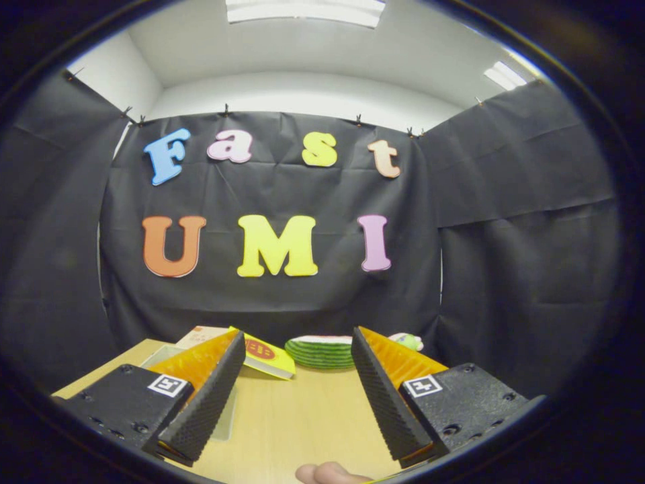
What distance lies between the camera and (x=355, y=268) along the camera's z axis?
3.402 feet

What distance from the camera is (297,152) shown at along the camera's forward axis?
1.106m

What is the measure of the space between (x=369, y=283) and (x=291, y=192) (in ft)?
2.103

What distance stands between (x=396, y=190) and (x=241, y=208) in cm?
83.5

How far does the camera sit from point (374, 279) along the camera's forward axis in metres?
1.065

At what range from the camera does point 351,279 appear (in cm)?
102.1

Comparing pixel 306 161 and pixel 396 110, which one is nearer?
pixel 306 161

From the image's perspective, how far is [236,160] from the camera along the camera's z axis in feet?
3.323

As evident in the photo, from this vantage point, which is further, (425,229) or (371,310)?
(425,229)

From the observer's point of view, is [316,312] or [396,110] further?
[396,110]

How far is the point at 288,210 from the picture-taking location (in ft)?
3.413

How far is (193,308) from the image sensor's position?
2.680ft

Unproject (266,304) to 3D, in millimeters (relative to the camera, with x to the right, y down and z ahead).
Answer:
(-244, 315, 913)

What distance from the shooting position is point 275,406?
16.29 inches

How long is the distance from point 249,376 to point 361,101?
1929mm

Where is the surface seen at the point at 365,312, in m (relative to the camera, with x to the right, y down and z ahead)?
(0.220, 0.401, 1.035)

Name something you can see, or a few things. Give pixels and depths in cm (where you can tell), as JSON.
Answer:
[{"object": "storage box", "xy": [168, 351], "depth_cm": 41.2}, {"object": "wooden table", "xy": [299, 417]}, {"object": "green ribbed shoe sole", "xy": [323, 353], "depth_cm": 62.9}]

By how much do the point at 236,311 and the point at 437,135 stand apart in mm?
1623
